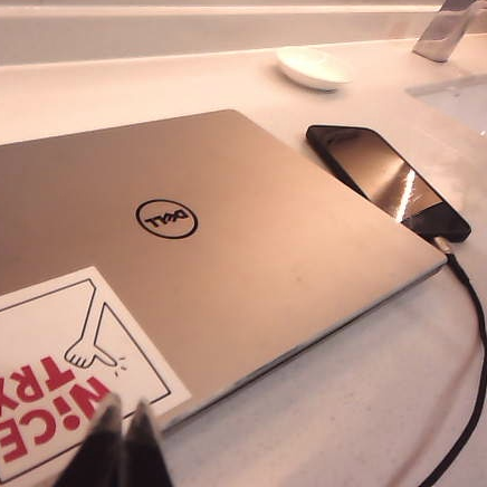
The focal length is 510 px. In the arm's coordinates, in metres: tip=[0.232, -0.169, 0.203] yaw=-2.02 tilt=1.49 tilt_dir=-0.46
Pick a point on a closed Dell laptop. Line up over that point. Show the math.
Closed Dell laptop: pixel (132, 241)
Spot straight below the gripper: below the picture
Offset right in the picture ≈ -0.003 m
Offset up in the picture ≈ 0.182 m
Picture right, in the arm's axes = (cos(yaw), sin(yaw)) = (cos(-2.02), sin(-2.02)) = (-0.434, -0.901)
Picture up, in the arm's axes = (-sin(yaw), cos(yaw)) = (0.901, -0.434)
Move = offset right × picture right + offset up × picture up = -0.003 × (-0.434, -0.901) + 0.182 × (0.901, -0.434) = (0.165, -0.076) m
New position = tip + move = (0.232, -0.169) + (0.165, -0.076) = (0.397, -0.245) m
Distance to move = √(0.165² + (-0.076)²) = 0.182 m
Lined up already (within 0.02 m)? 0.182 ≥ 0.02, so no
